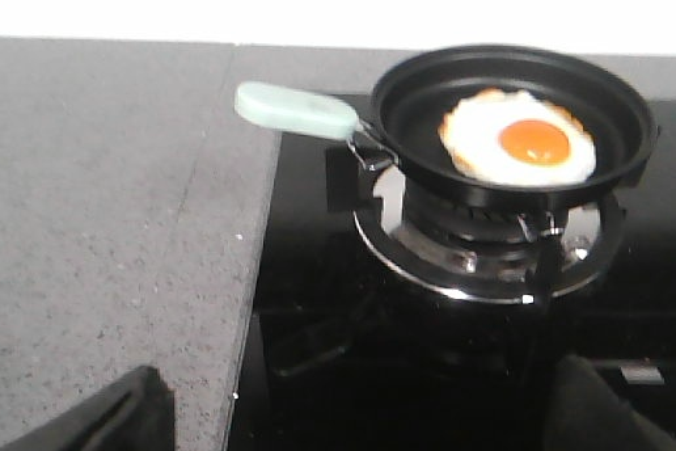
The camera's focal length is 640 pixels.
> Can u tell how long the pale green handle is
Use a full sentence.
The actual length of the pale green handle is close to 6 centimetres.
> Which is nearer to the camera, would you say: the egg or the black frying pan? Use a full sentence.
Comparing the egg with the black frying pan, the nearer to the camera is the egg.
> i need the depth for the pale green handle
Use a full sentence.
In camera coordinates, the pale green handle has a depth of 32 centimetres.
